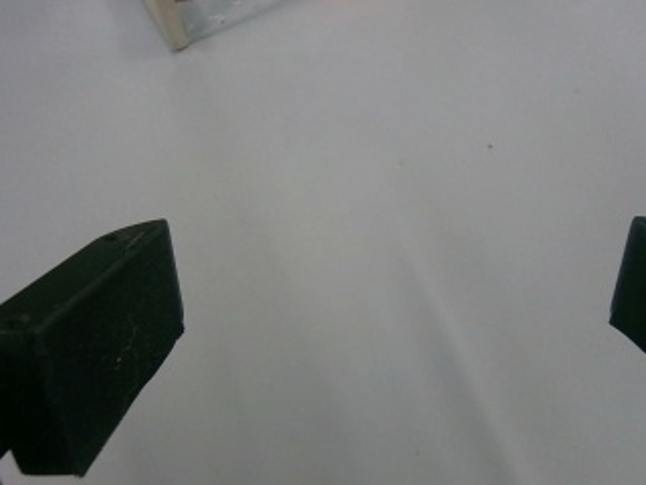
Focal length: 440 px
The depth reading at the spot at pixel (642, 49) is 22.5 centimetres.
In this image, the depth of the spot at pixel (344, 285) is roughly 21.1 centimetres.
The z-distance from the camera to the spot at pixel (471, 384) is 18.7 centimetres.
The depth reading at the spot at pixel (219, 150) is 24.7 centimetres.
